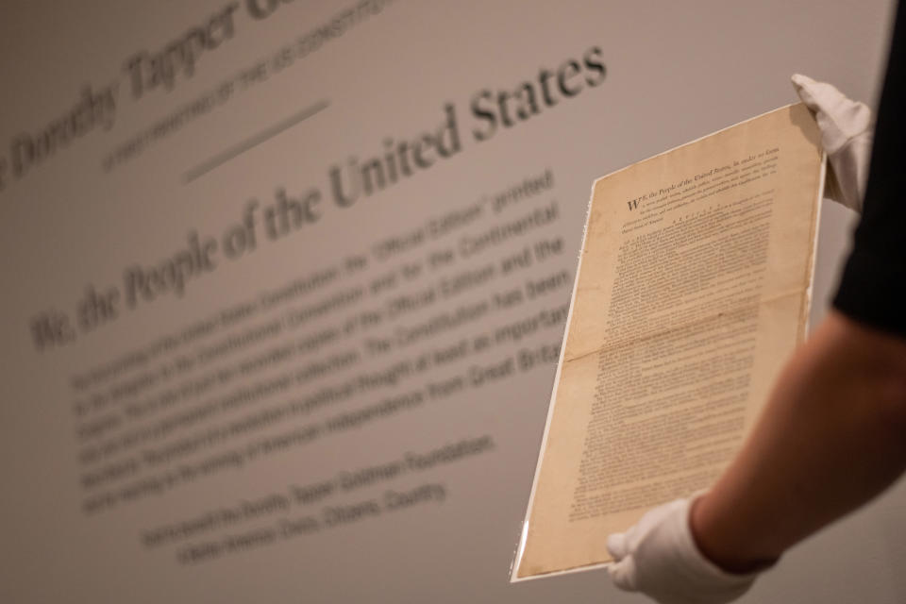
camera depth of pixel (x=899, y=294) ... 88.5 cm
the aged parchment document depth ... 118.6 cm
camera depth of pixel (x=714, y=383) ... 112.5 cm
